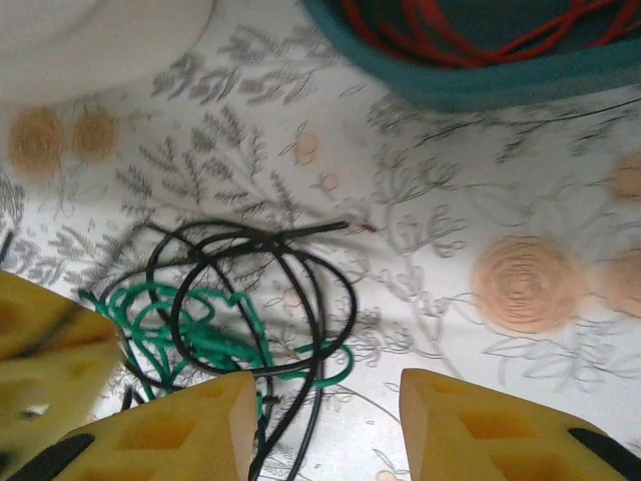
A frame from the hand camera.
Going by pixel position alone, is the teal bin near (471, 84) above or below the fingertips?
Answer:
above
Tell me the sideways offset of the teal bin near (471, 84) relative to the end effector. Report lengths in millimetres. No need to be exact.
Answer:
35mm to the right
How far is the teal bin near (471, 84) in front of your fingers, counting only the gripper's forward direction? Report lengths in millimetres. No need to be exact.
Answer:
~31mm
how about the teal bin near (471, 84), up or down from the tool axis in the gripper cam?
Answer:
up
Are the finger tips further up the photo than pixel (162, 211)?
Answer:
no
